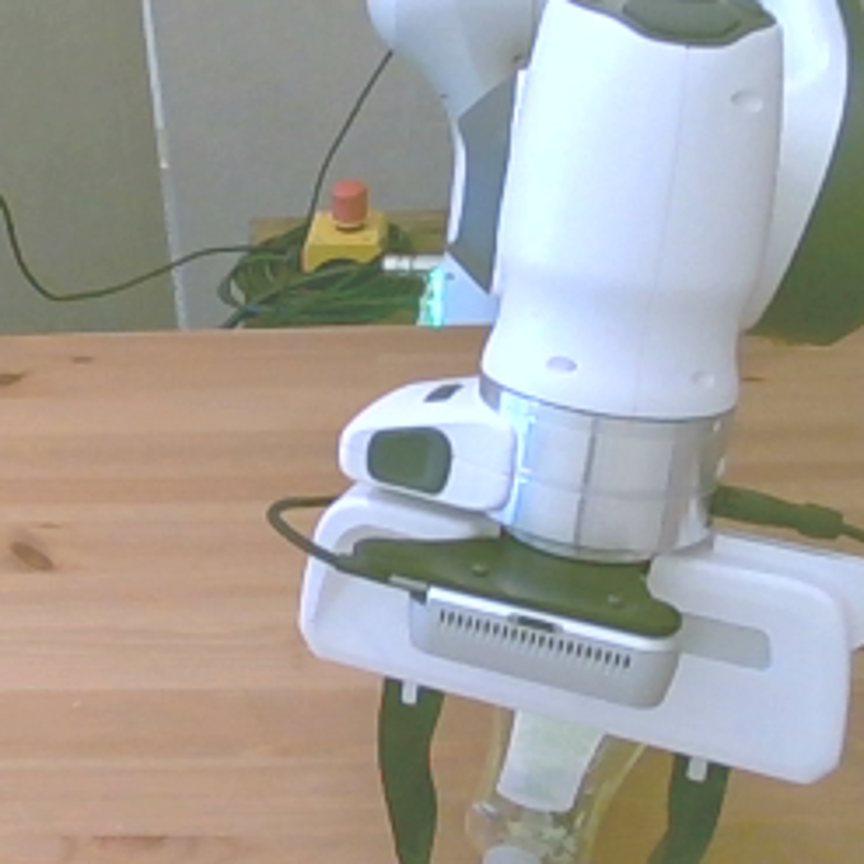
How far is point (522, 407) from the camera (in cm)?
44.9
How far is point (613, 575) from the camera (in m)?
0.466
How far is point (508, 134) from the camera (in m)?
0.479
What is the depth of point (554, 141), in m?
0.425
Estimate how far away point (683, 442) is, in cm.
44.1
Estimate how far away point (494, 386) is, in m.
0.465
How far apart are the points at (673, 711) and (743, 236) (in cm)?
16.7
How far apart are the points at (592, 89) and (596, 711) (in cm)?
21.7
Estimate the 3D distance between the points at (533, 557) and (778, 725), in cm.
10.0
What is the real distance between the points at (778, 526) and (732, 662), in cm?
4.9
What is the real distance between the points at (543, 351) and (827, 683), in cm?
14.6
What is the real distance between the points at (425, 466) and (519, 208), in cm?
9.4
